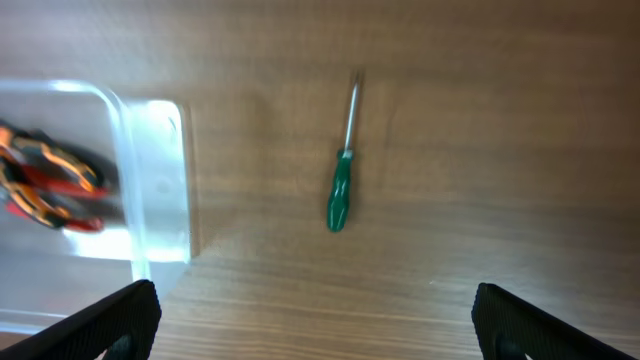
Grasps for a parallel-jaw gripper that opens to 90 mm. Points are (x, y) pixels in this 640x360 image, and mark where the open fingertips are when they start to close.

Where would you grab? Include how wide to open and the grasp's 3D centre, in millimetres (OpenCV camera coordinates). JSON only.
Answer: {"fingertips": [[319, 185], [363, 193]], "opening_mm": 40, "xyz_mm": [21, 9, 285]}

